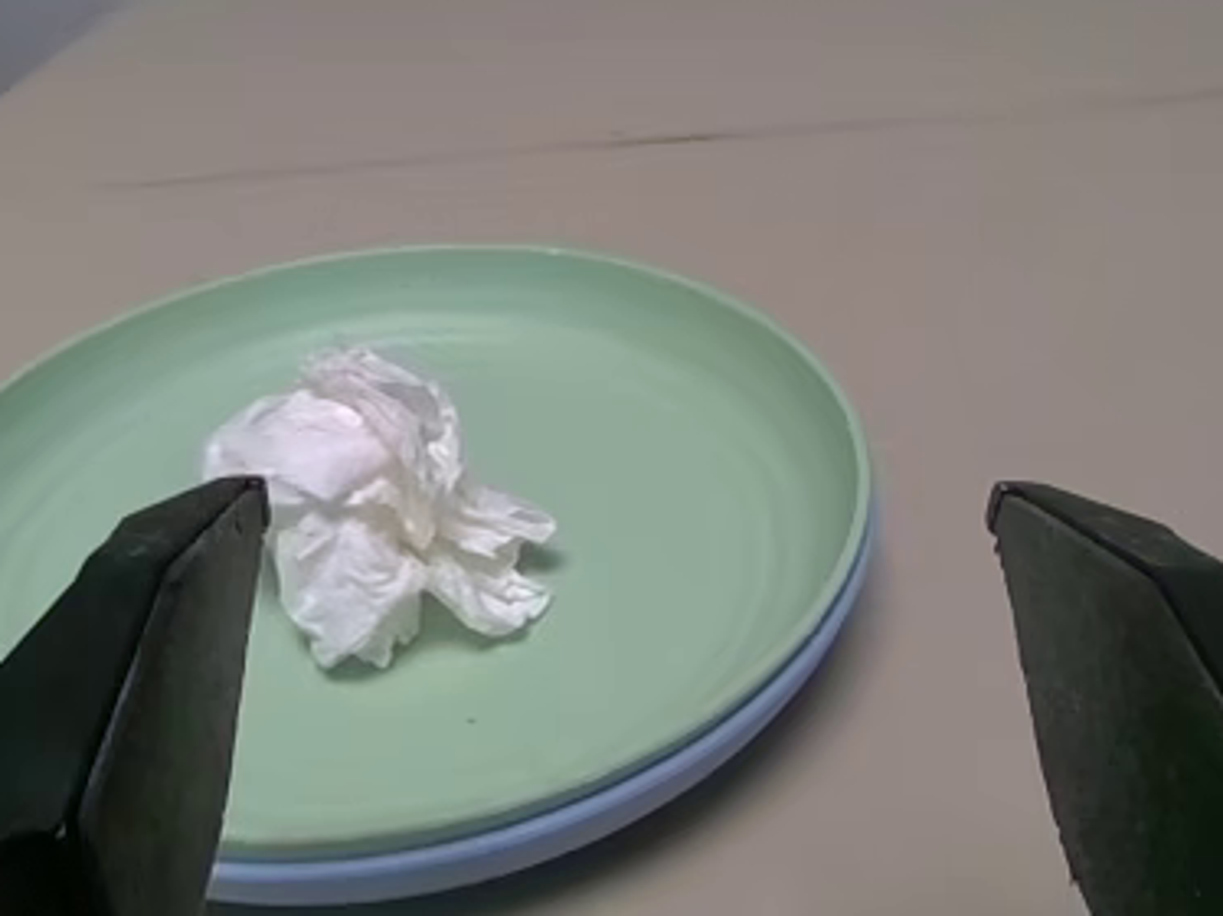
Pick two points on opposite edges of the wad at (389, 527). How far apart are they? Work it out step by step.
True size ≈ 4.9 cm
Edges: (289, 391), (449, 610)
Apparent size = sqrt((449 - 289)^2 + (610 - 391)^2) = 271 px
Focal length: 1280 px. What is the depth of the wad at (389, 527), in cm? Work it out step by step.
Depth = focal length * true size / apparent size = 1280 * 4.9 / 271 = 23.1 cm
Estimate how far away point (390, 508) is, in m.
0.22
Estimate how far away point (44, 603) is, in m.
0.25
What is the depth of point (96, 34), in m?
0.75
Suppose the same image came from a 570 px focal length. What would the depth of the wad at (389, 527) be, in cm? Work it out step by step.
Depth = focal length * true size / apparent size = 570 * 4.9 / 271 = 10.3 cm
